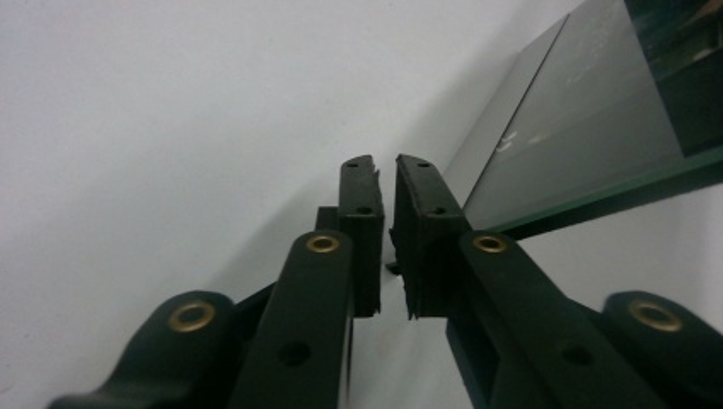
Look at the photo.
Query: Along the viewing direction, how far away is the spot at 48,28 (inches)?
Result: The distance between the lens and the spot at 48,28 is 5.0 inches.
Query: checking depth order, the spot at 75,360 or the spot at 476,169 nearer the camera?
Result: Of the spot at 75,360 and the spot at 476,169, the camera is closer to the spot at 75,360.
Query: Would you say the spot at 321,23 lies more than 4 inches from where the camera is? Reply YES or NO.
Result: YES
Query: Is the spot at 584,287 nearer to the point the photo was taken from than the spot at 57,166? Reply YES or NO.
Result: NO
